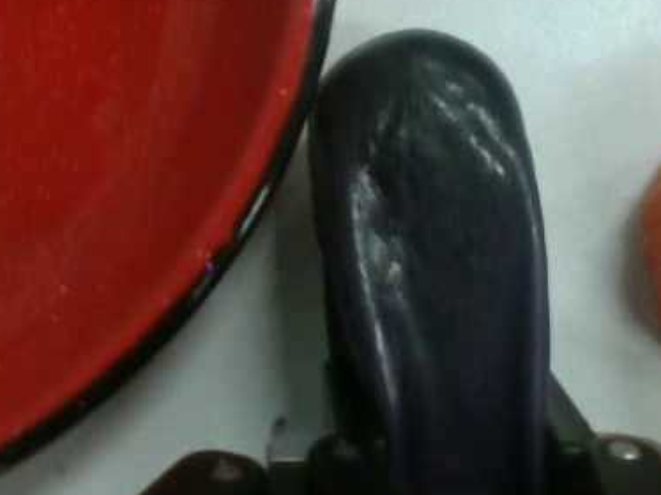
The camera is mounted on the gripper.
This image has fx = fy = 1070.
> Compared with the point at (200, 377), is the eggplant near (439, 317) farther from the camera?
no
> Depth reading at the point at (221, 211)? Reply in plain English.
Judging by eye, the point at (221, 211) is 0.195 metres from the camera.
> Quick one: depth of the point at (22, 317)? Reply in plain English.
The point at (22, 317) has a depth from the camera of 0.211 metres.
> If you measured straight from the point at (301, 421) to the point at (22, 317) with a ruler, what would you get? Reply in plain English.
Straight-line distance, the point at (301, 421) to the point at (22, 317): 0.060 metres.
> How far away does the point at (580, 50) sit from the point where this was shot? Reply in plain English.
The camera is separated from the point at (580, 50) by 0.232 metres.
